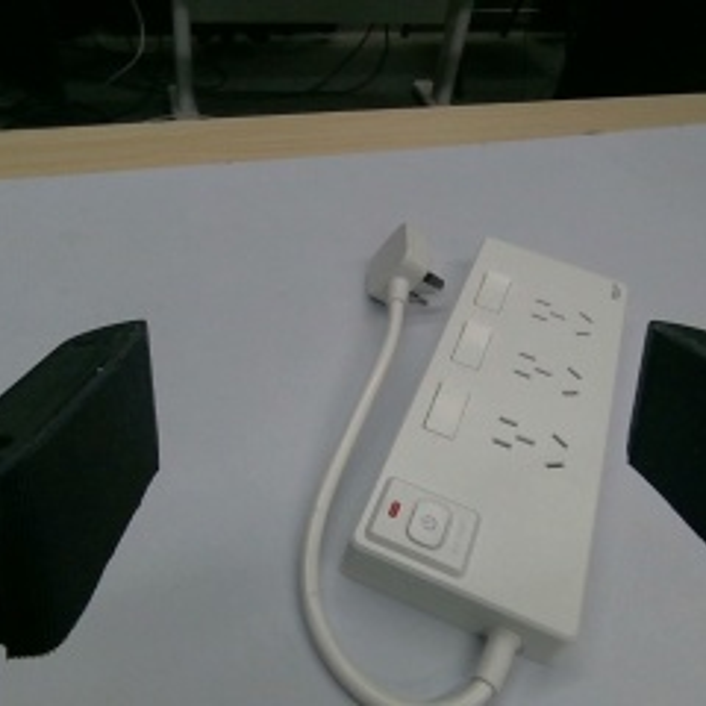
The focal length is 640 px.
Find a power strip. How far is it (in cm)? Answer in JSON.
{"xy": [495, 428], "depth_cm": 27.7}
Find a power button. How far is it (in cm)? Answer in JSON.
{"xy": [422, 522], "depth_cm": 23.9}
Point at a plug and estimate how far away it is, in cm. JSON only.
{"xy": [407, 272], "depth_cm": 33.5}
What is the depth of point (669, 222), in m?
0.456
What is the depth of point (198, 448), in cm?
27.8
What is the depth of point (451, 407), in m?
0.282
